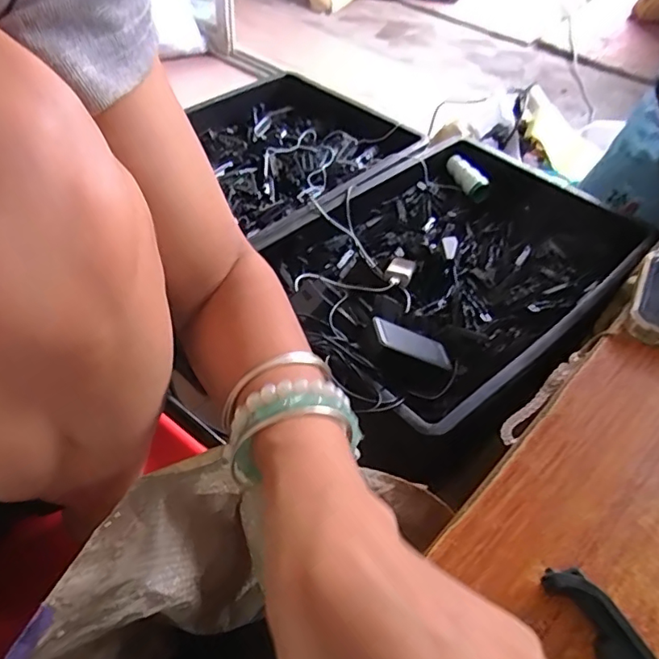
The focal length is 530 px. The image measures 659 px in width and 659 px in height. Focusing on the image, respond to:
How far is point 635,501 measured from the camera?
270 mm

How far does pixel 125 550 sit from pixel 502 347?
2.147 feet

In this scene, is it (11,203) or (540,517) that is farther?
(540,517)

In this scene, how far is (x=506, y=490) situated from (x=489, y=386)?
488 mm

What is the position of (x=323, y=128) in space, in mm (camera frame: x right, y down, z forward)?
(-17, -420, 1172)

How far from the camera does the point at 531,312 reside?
834mm

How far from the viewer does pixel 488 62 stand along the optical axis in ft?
6.814

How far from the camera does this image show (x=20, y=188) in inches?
5.29

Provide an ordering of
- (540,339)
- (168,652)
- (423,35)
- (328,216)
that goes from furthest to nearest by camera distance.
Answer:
(423,35) > (328,216) > (540,339) > (168,652)

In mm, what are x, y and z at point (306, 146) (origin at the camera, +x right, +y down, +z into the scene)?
(-52, -369, 1123)

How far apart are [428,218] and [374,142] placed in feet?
0.778

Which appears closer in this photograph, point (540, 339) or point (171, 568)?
point (171, 568)

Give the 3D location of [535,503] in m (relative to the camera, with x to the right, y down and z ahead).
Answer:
(0.103, 0.088, 0.269)

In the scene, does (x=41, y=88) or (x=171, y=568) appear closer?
(x=41, y=88)

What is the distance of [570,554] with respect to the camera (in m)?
0.252

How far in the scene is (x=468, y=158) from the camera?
1.072 meters

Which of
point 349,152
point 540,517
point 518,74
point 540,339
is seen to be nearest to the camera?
point 540,517

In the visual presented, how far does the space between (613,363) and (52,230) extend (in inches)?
12.44

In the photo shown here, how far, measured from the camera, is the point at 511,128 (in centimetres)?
123.8

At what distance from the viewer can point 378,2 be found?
250.8 cm

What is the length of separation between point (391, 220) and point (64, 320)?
863mm

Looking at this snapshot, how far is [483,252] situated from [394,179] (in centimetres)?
22.2

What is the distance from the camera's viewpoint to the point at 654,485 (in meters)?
0.277
